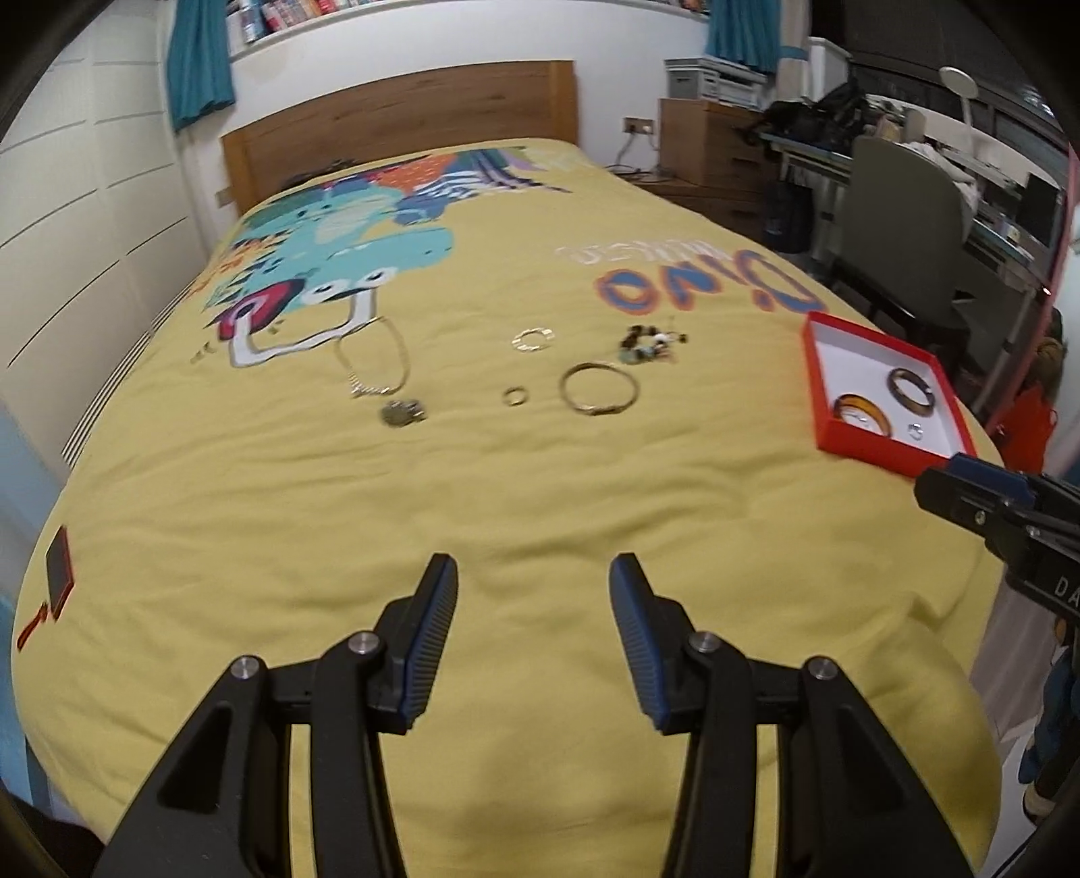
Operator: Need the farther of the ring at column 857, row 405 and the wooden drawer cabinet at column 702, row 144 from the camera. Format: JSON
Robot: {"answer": "wooden drawer cabinet"}
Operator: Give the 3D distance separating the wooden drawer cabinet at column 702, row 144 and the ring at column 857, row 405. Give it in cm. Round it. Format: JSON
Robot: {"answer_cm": 163}
